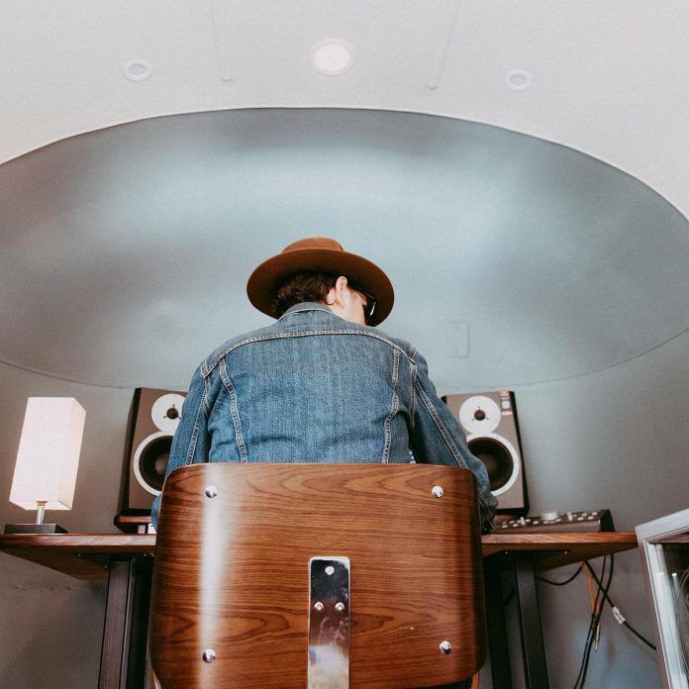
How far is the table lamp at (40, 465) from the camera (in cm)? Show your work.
Edge pixels: (56, 397), (36, 534)
Real size ≈ 40.3 cm
Apparent size = √((56 − 36)² + (534 − 397)²) = 138 px
Focal length ≈ 650 px
Distance from the camera = focal length × real size / apparent size = 650 × 40.3 / 138 = 189.8 cm
